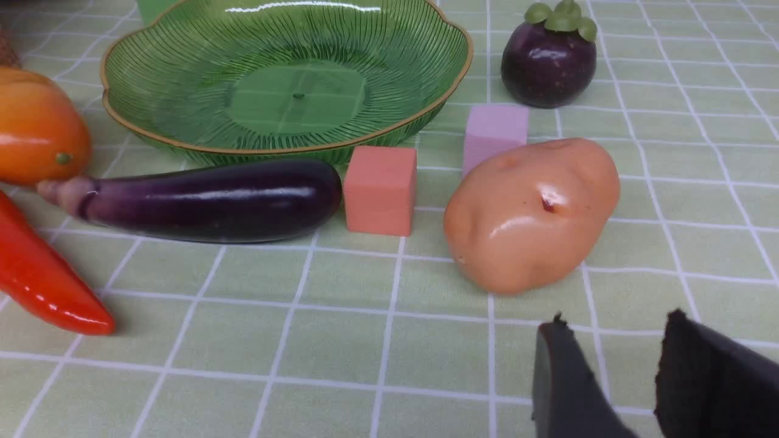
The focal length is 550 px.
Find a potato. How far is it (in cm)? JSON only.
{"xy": [529, 213], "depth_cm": 22.9}
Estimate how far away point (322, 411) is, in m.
0.226
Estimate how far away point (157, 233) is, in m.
0.288
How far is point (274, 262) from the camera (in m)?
0.285
